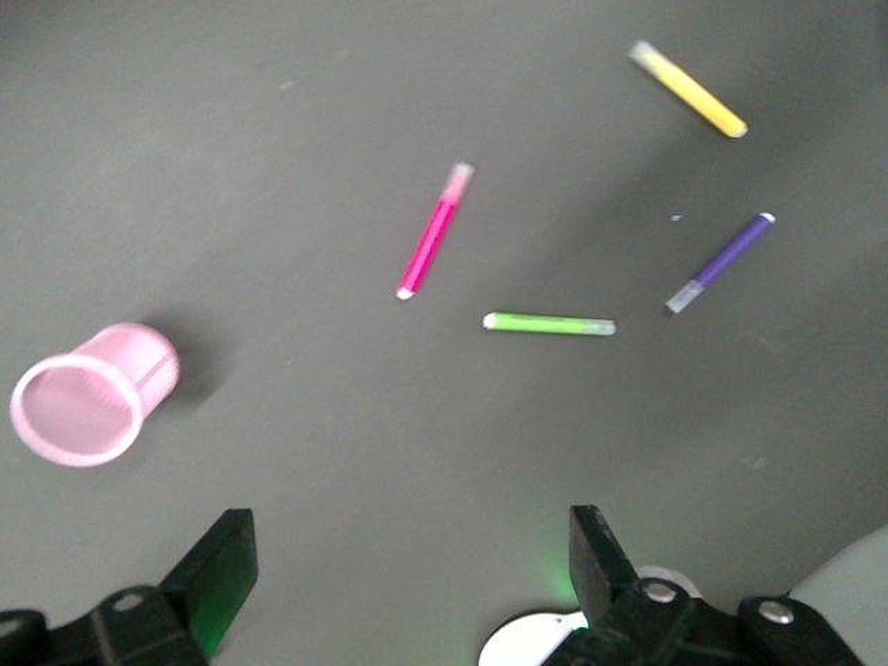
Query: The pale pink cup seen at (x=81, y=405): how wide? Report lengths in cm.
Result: 8.5 cm
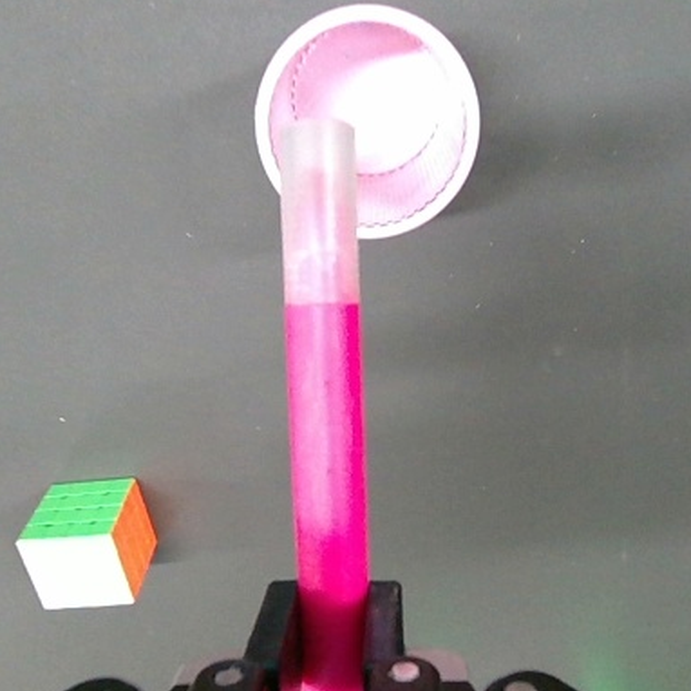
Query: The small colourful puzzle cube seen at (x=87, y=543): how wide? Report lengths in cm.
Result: 8.7 cm
